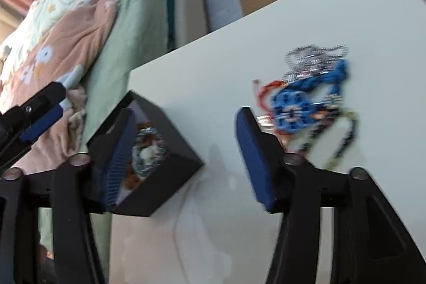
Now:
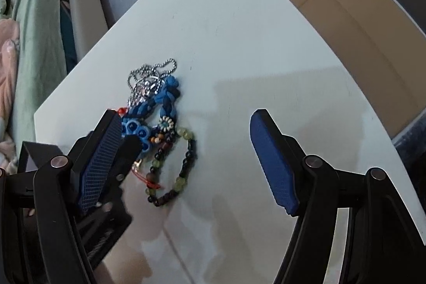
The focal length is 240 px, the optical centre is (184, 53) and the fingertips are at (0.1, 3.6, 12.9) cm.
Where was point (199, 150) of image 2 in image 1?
[360, 132]
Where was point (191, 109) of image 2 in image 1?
[357, 93]
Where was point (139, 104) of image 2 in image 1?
[306, 79]
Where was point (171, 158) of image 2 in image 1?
[326, 137]
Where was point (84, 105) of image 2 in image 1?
[204, 76]
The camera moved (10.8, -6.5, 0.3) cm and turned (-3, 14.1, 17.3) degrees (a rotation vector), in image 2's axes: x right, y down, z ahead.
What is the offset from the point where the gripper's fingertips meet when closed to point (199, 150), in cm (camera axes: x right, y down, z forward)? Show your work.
Same point in image 1: (360, 132)
Lens distortion: too large to triangulate
Estimated depth ≈ 19.1 cm
Right of the camera ≈ 1.3 cm
Down from the camera ≈ 8.2 cm
From the fingertips = (right, down, depth) - fingertips = (1.3, 8.2, 19.1) - (0.1, 3.6, 12.9) = (1.2, 4.6, 6.2) cm
Between the fingers? no
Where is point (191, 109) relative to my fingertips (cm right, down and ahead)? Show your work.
Same point in image 1: (357, 93)
Lens distortion: too large to triangulate
Estimated depth ≈ 20.8 cm
Right of the camera = (x - centre x) · depth / focal length = (191 - 184) · 20.8 / 240 = 0.6 cm
Down from the camera = (y - centre y) · depth / focal length = (109 - 53) · 20.8 / 240 = 4.9 cm
From the fingertips = (right, down, depth) - fingertips = (0.6, 4.9, 20.8) - (0.1, 3.6, 12.9) = (0.5, 1.3, 7.9) cm
Between the fingers? no
